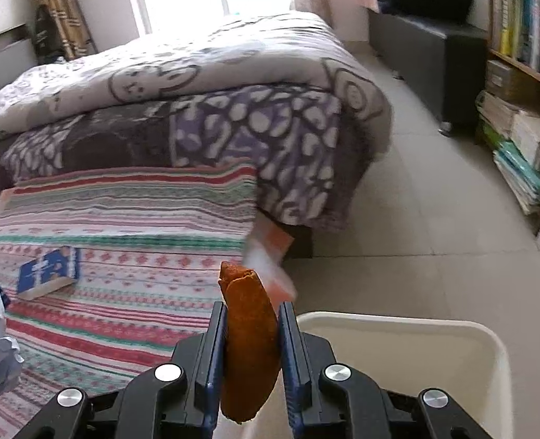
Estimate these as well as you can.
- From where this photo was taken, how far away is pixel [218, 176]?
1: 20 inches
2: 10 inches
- 1
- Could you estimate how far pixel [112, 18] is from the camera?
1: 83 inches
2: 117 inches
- 1
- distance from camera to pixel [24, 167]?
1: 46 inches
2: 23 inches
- 2
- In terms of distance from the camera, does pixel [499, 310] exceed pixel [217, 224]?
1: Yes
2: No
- 1
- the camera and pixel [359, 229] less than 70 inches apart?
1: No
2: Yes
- 2
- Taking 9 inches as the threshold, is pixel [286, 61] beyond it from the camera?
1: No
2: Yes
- 2
